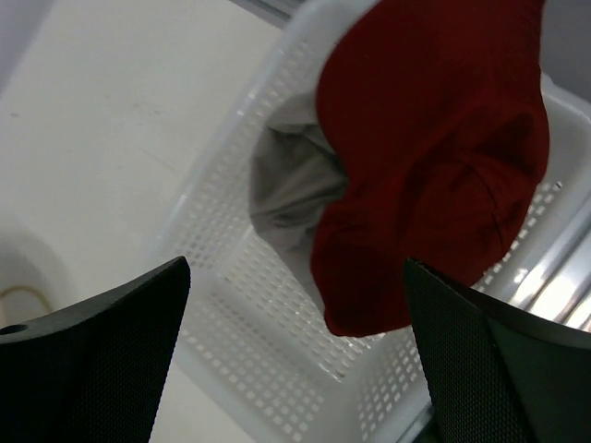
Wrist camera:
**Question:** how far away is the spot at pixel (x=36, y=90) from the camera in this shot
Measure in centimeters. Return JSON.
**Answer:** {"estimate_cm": 51.7}

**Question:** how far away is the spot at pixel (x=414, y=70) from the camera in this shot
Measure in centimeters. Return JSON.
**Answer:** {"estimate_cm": 21.1}

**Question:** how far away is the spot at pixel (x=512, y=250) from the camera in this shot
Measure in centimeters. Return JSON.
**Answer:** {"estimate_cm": 27.1}

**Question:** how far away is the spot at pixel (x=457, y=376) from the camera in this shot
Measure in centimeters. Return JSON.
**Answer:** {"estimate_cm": 10.1}

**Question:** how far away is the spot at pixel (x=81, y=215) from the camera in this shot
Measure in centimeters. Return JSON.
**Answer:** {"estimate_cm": 48.0}

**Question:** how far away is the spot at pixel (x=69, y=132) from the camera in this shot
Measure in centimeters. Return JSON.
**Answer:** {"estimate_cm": 49.5}

